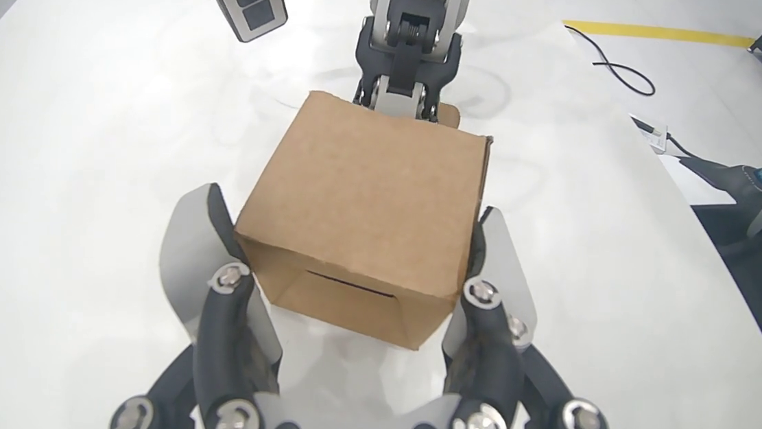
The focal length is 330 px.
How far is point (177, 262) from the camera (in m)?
0.095
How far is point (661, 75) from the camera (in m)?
1.309
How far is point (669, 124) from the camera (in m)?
1.158
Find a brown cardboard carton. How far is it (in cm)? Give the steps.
Position in the image: (356, 221)
Opposite edges: (256, 185), (468, 249)
Apparent size = sqrt((468 - 256)**2 + (249 - 185)**2) = 221 px
Actual size ~ 7.6 cm
Depth = focal length * actual size / apparent size = 330 * 7.6 / 221 = 11.3 cm
